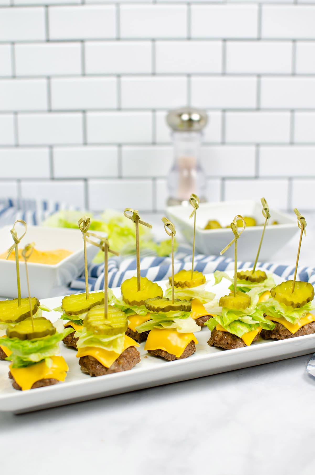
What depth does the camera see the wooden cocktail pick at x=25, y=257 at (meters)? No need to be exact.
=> 0.54 m
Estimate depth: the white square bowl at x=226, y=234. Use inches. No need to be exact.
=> 33 in
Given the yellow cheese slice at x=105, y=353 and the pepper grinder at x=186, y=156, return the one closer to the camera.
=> The yellow cheese slice
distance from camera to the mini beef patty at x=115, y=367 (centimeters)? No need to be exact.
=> 55 cm
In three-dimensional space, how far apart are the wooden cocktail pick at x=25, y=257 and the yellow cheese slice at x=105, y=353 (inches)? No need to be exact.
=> 4 in
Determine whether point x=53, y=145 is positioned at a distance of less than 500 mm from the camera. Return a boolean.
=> False
